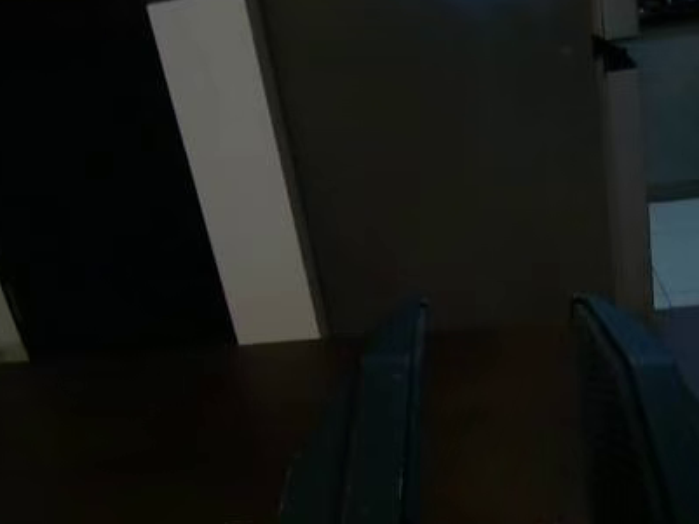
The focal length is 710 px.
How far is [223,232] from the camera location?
0.94 meters

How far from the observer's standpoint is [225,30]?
87.0cm

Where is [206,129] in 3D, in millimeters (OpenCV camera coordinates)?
(-178, -167, 902)

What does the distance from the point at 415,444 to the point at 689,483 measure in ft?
0.09

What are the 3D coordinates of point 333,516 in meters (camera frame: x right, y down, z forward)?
(-0.001, 0.024, 0.069)

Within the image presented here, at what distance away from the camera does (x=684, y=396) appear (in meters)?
0.08

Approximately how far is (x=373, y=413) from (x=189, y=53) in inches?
34.28

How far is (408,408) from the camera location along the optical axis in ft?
0.26

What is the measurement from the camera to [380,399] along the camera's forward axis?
0.263 ft

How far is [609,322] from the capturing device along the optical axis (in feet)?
0.29

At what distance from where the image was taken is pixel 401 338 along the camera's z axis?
8.8cm

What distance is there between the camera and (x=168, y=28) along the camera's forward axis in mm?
876

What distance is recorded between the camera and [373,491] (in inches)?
2.78

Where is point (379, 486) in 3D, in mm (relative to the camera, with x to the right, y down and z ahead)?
(3, 22, 71)
